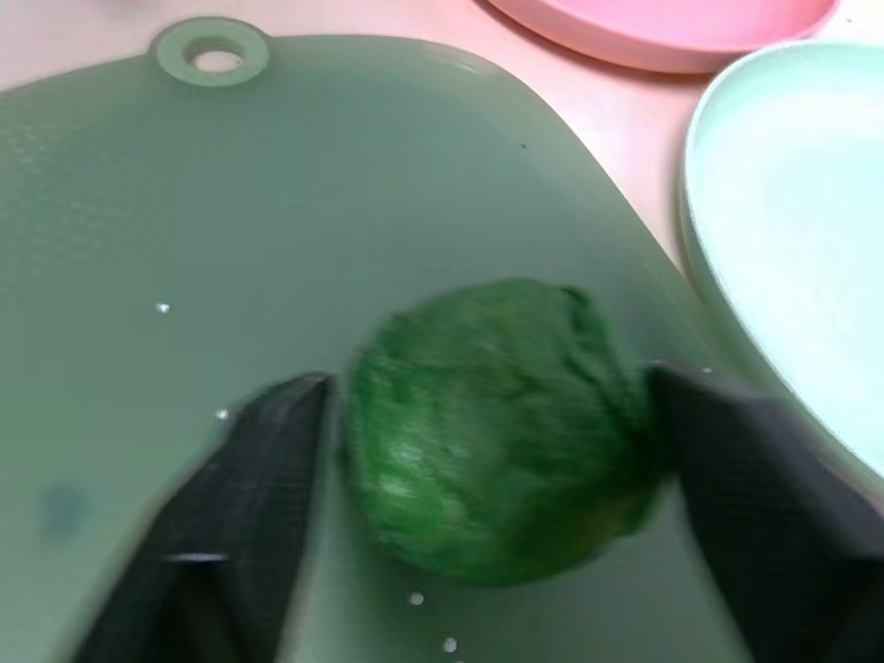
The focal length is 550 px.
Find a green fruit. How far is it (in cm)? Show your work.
Location: (499, 428)
Opposite edges: (458, 289), (536, 580)
Apparent size = sqrt((536 - 458)**2 + (580 - 289)**2) = 301 px
Actual size ~ 5.4 cm
Depth = focal length * actual size / apparent size = 550 * 5.4 / 301 = 9.9 cm
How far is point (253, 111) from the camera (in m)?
0.174
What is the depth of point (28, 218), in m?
0.145
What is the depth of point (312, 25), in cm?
19.9
